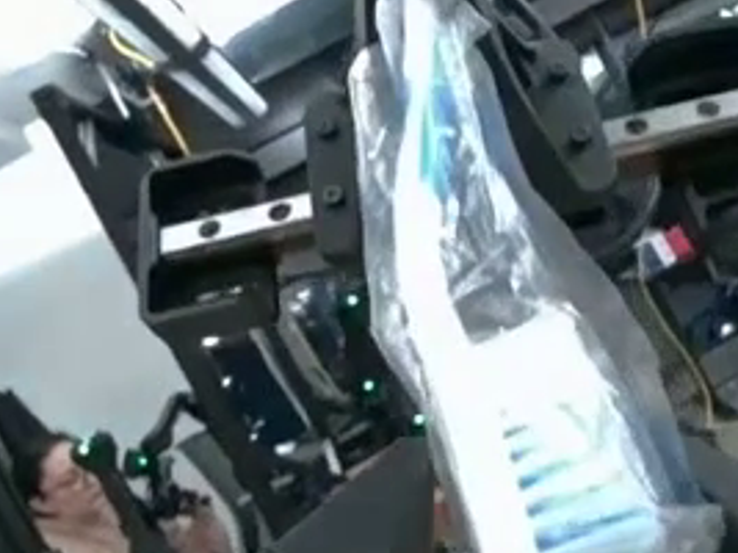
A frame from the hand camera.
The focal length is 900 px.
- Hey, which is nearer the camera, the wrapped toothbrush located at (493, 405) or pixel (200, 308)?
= wrapped toothbrush located at (493, 405)
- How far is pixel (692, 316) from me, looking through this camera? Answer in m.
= 4.64
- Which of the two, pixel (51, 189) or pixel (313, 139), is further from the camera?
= pixel (51, 189)
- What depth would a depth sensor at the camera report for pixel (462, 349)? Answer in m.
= 0.10
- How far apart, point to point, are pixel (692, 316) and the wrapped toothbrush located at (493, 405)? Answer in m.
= 4.86
